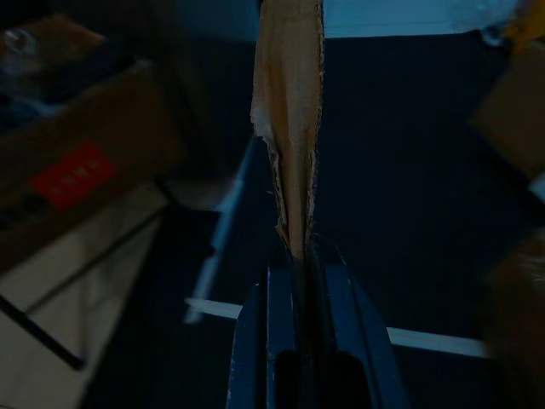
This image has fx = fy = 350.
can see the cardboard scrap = YES
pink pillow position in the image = pink pillow not visible
